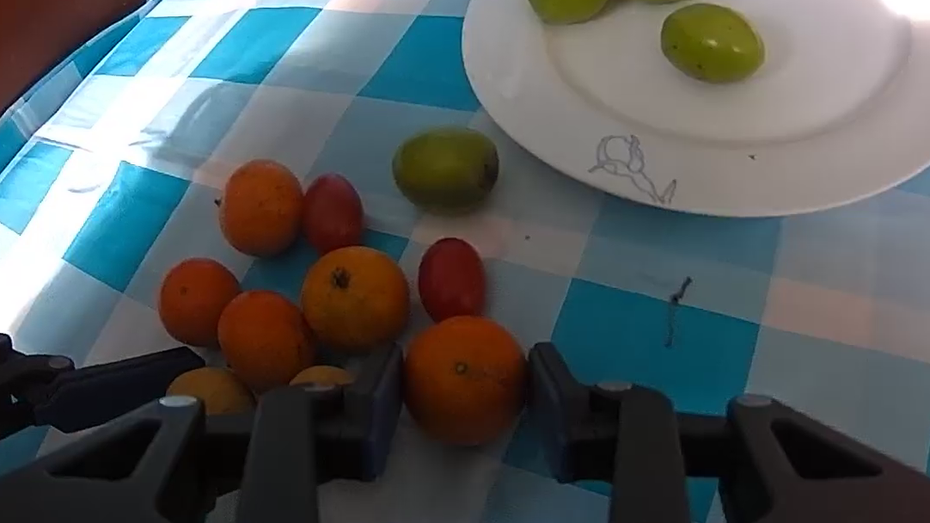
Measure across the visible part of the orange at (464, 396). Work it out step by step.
Actual span ≈ 2.8 cm
Endpoints: (464, 316), (464, 446)
Span in pixels = 446 − 316 = 130 px
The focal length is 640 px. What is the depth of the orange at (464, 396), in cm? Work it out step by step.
Distance = focal length × actual span / span in pixels = 640 × 2.8 / 130 = 13.8 cm
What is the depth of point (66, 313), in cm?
23.8
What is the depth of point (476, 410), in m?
0.128
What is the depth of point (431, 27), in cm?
27.9
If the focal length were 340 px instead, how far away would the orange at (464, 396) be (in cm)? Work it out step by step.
Distance = focal length × actual span / span in pixels = 340 × 2.8 / 130 = 7.3 cm
